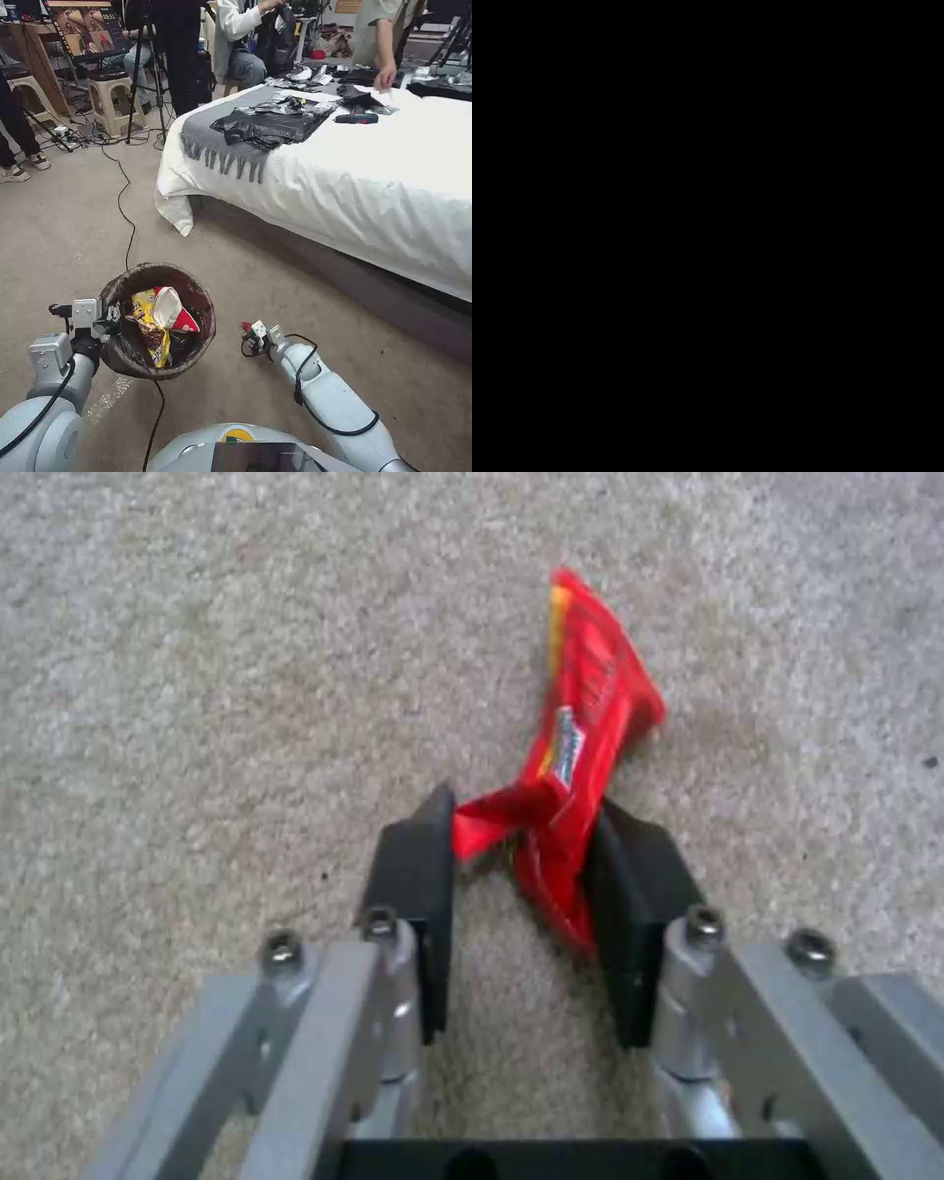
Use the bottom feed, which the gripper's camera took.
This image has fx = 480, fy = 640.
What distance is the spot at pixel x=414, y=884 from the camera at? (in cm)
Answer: 9.6 cm.
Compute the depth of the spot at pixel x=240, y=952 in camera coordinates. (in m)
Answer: 0.136 m.
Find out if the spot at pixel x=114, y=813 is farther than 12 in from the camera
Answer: No.
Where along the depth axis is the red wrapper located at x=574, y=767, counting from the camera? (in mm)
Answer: 116 mm.
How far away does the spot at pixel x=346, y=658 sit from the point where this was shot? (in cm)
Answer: 15.3 cm.
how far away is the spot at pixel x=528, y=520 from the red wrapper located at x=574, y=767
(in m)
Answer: 0.082 m.
